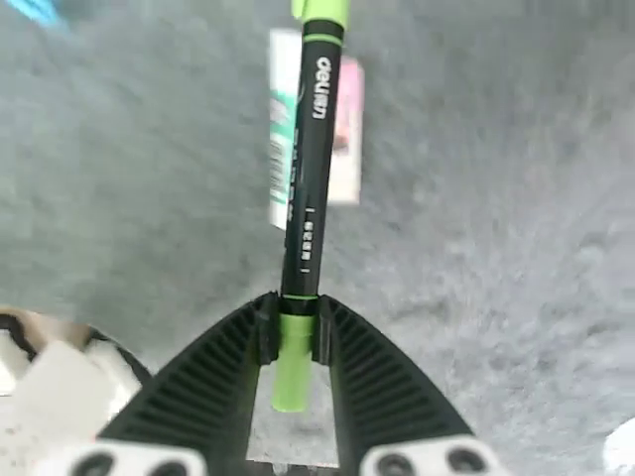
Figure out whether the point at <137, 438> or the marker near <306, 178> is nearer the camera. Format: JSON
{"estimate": "point at <137, 438>"}
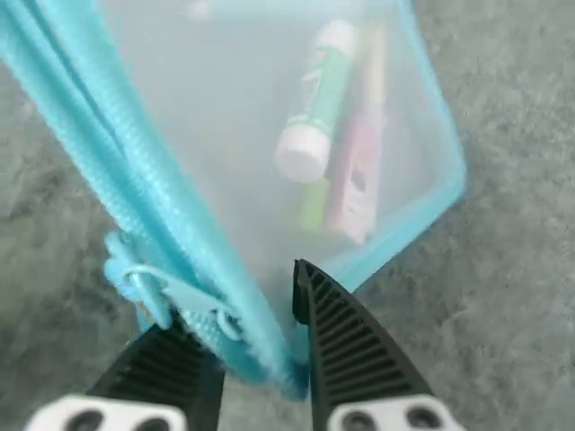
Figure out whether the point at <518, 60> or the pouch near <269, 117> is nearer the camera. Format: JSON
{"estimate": "pouch near <269, 117>"}
